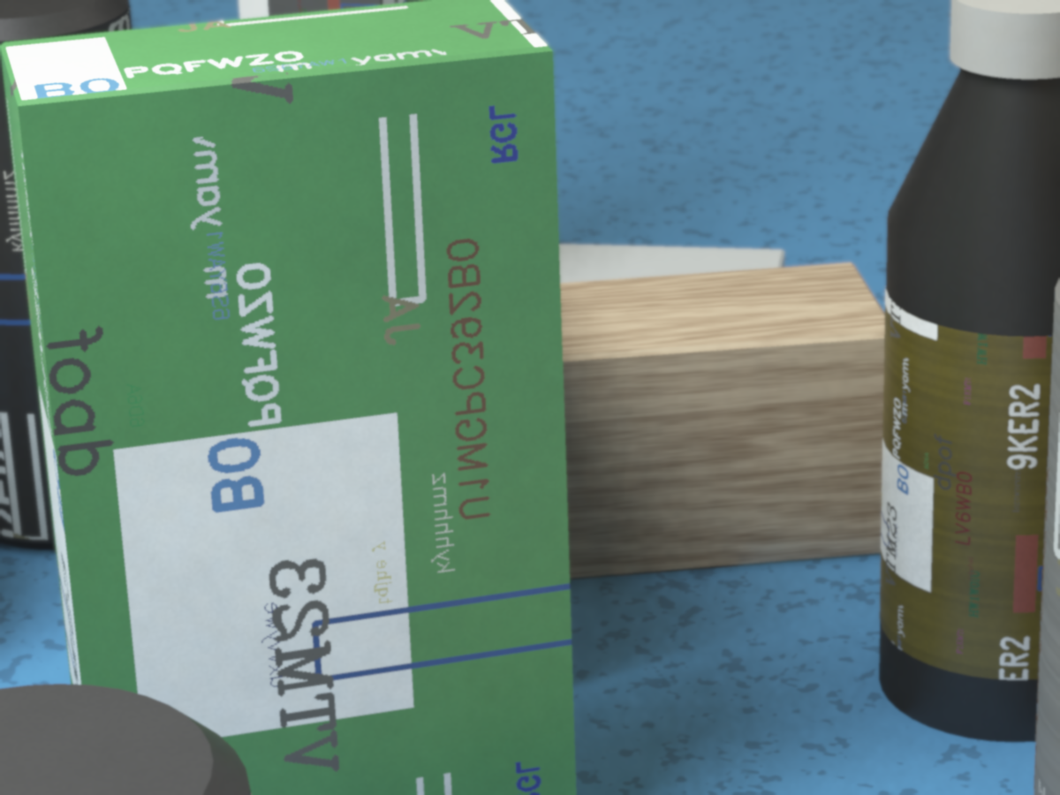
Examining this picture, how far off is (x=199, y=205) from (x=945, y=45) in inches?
25.03

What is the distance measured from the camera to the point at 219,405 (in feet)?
1.613

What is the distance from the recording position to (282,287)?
0.486 metres

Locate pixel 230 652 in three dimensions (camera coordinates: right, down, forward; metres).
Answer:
(-0.054, 0.046, 0.510)

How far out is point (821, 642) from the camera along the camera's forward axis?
24.87 inches

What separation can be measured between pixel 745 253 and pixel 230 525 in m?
0.305

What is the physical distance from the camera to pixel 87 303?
478mm

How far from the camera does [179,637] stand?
507mm

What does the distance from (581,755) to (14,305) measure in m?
0.178

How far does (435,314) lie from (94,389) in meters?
0.061

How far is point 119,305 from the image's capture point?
480mm

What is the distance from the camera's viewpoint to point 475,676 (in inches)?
20.66

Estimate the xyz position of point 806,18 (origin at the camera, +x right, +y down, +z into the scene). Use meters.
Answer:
(0.109, -0.149, 1.107)

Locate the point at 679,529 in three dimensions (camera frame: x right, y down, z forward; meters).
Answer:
(0.035, 0.031, 0.661)

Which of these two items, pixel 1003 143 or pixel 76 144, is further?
pixel 1003 143

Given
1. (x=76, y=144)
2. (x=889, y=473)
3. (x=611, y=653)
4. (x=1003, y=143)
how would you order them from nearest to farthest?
1. (x=76, y=144)
2. (x=1003, y=143)
3. (x=889, y=473)
4. (x=611, y=653)

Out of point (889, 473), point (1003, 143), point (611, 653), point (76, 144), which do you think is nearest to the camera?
point (76, 144)

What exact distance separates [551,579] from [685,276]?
0.179 metres

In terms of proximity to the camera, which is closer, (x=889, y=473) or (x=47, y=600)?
(x=889, y=473)

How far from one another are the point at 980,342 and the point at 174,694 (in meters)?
0.173

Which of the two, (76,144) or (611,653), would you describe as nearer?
(76,144)

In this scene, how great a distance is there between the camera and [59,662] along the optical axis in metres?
0.635

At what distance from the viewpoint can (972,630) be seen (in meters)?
0.580
